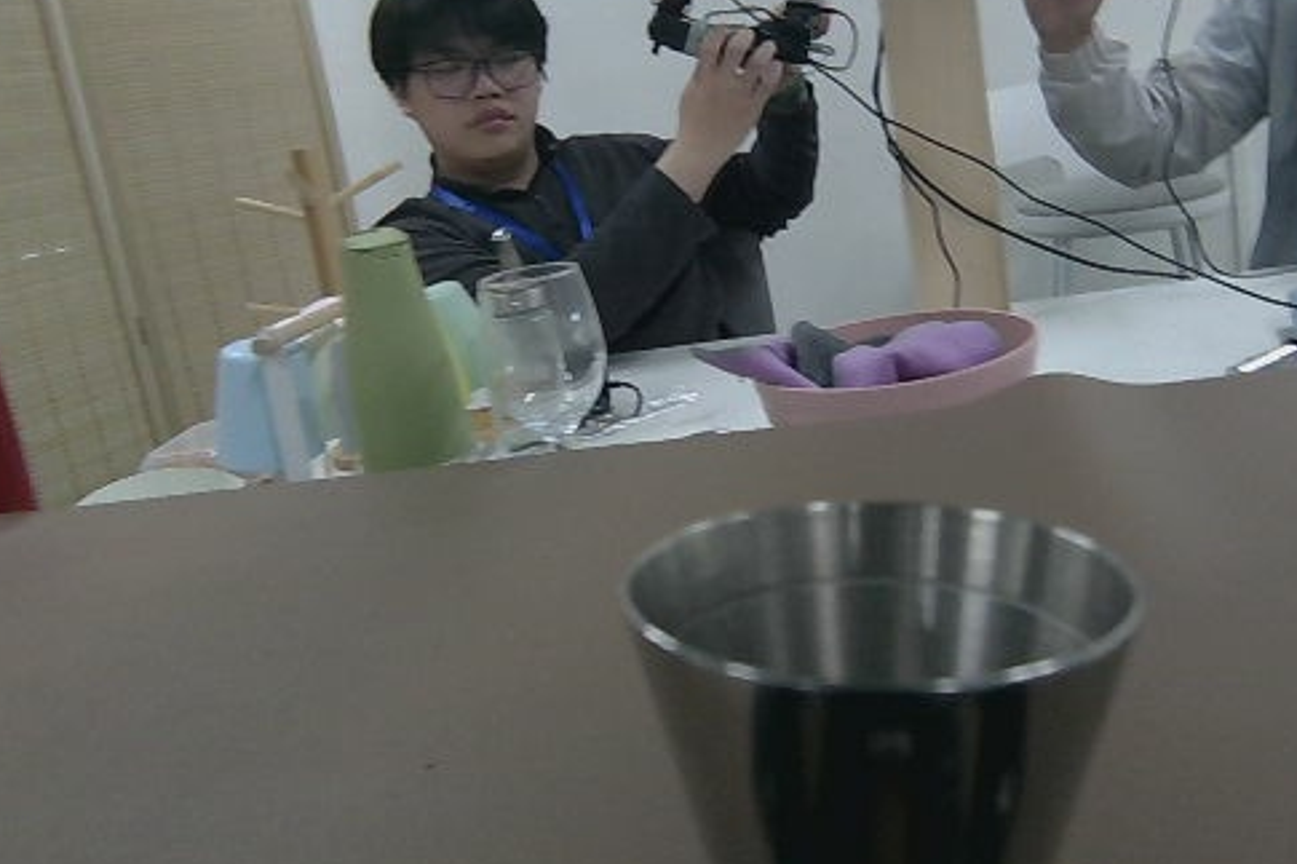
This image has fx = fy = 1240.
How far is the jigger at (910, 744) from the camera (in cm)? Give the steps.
Real size: about 5.3 cm
Endpoints: (672, 744), (1092, 744)
Apparent size = 1092 - 672 = 420 px
Distance from the camera = focal length * real size / apparent size = 1240 * 5.3 / 420 = 15.6 cm
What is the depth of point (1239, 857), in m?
0.31
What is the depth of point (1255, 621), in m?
0.38
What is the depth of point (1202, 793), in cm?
32.8
